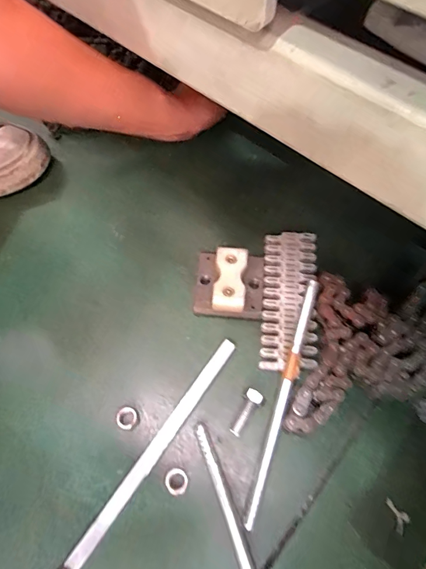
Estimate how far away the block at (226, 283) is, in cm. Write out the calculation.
Opposite edges: (228, 247), (228, 317)
Physical span: about 7.0 cm
Span in the image = 317 - 247 = 70 px
Focal length: about 390 px
Distance from the camera = focal length * physical span / span in the image = 390 * 7.0 / 70 = 39.0 cm
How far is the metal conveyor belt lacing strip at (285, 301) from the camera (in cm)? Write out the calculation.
Opposite edges: (288, 231), (282, 372)
Physical span: about 14.1 cm
Span in the image = sqrt((288 - 282)^2 + (372 - 231)^2) = 141 px
Distance from the camera = focal length * physical span / span in the image = 390 * 14.1 / 141 = 39.0 cm
